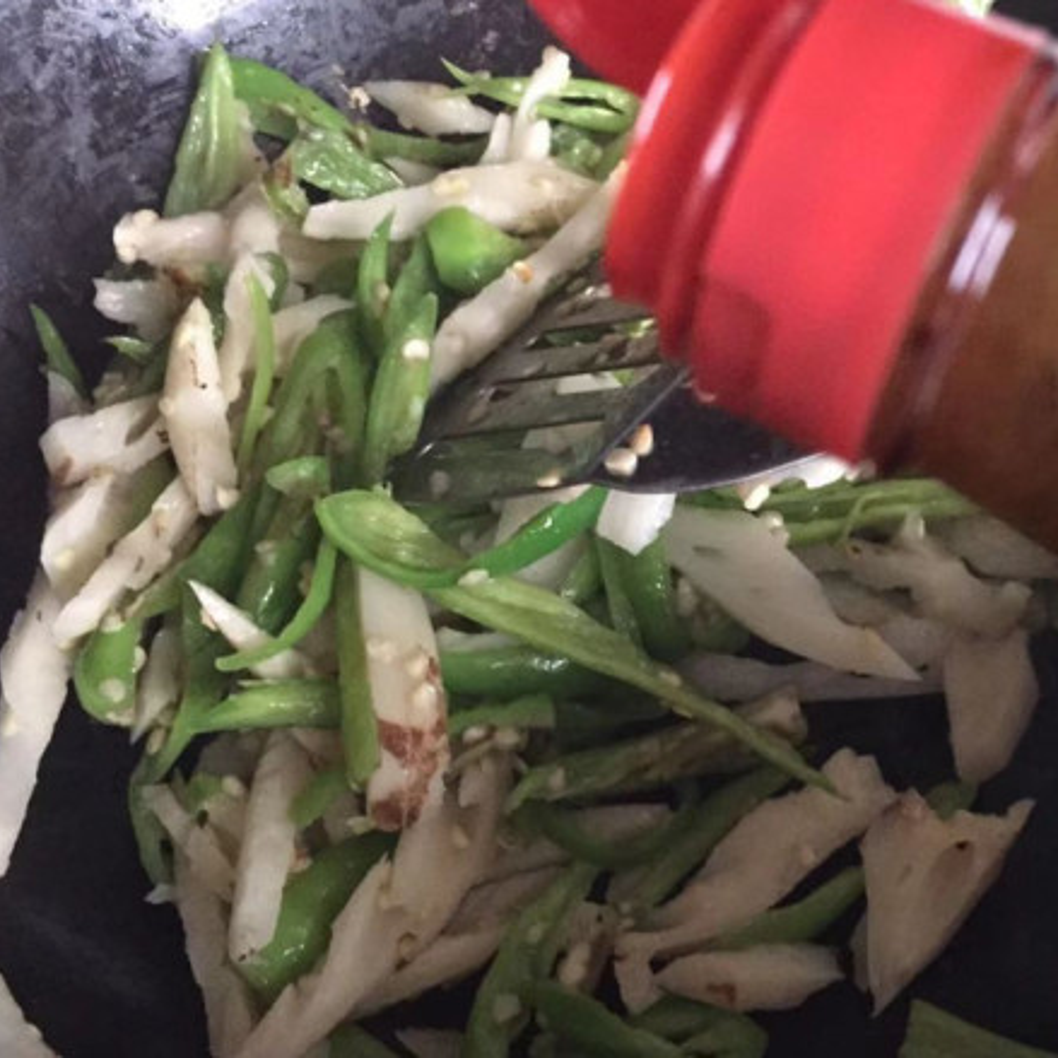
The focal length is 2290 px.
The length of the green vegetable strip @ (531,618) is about 8.2 cm.
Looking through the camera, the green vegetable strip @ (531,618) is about 32.9 cm away.
